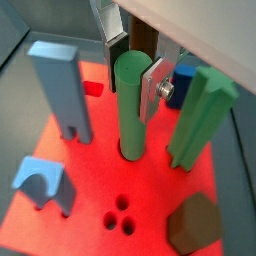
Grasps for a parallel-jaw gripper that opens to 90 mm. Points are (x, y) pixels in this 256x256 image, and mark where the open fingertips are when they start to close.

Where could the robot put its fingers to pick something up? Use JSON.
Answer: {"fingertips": [[37, 229], [63, 153]]}

